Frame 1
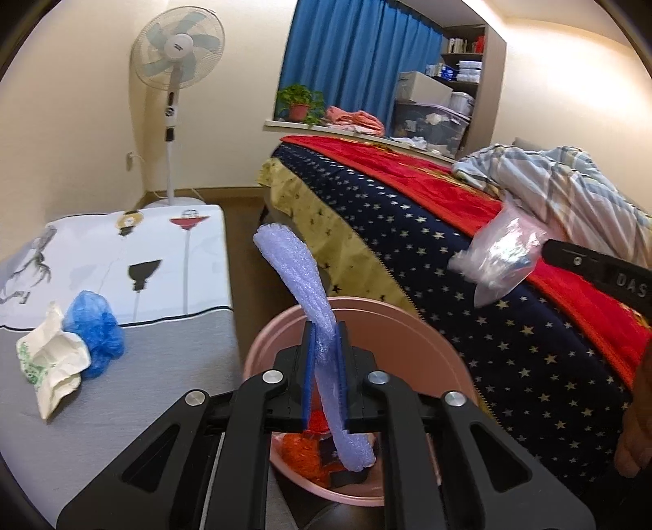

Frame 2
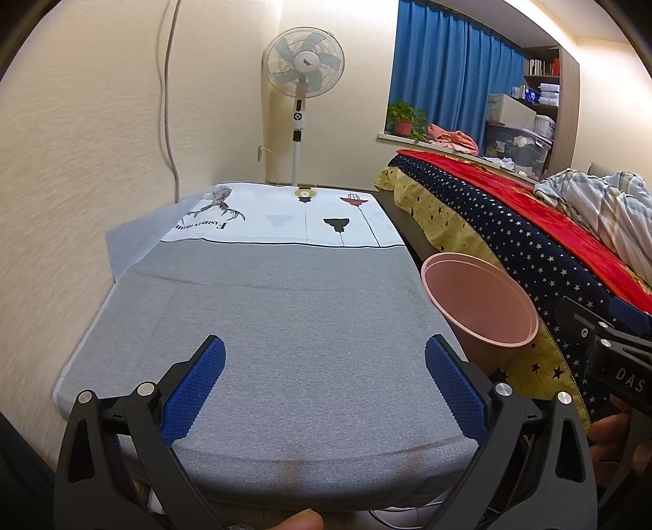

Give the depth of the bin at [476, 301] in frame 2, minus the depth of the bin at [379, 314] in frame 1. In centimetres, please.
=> 15.6 cm.
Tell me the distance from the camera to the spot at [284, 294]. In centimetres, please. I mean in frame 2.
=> 32.4 cm.
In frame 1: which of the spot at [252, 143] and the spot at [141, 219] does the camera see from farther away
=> The spot at [252, 143].
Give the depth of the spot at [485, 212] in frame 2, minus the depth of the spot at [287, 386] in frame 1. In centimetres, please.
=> 43.6 cm.
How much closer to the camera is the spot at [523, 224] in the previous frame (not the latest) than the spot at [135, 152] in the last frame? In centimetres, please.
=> 14.2 cm.
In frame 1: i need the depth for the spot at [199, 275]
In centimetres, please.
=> 29.8 cm.
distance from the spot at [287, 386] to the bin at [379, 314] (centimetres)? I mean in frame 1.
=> 26.5 cm.
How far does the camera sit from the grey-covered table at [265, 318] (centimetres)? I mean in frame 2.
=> 28.3 cm.
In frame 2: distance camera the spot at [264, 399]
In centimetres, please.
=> 19.7 cm.
